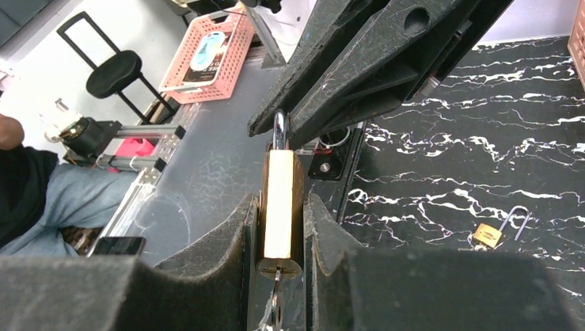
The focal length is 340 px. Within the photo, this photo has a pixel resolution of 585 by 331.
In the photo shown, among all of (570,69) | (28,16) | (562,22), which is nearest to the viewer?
(570,69)

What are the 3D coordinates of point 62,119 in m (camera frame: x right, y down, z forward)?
(-0.657, -0.131, 0.988)

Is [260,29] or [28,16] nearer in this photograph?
[260,29]

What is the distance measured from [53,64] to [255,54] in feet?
4.905

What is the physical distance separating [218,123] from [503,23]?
68.9cm

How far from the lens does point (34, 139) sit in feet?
3.408

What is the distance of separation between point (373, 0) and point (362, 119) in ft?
0.200

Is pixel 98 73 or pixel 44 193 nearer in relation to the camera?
pixel 44 193

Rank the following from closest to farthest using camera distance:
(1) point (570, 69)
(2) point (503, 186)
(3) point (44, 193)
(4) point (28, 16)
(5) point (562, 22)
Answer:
(2) point (503, 186), (1) point (570, 69), (5) point (562, 22), (3) point (44, 193), (4) point (28, 16)

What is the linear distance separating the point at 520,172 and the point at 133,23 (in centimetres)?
253.8

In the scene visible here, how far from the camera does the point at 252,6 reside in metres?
0.404

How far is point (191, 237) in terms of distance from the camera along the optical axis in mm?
717

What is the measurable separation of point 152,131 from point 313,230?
978mm

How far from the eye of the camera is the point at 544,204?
47.3 centimetres

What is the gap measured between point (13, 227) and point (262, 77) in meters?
0.763

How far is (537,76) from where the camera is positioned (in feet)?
1.945

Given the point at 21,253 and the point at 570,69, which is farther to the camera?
the point at 21,253

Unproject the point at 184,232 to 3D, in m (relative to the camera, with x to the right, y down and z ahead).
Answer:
(-0.228, 0.142, 0.736)

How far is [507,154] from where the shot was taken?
0.537 meters

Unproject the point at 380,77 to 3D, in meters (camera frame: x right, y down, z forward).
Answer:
(0.040, -0.040, 0.153)

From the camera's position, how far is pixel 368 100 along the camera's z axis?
174mm

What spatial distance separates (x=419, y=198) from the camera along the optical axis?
0.557 m

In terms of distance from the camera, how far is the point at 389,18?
12.0 cm
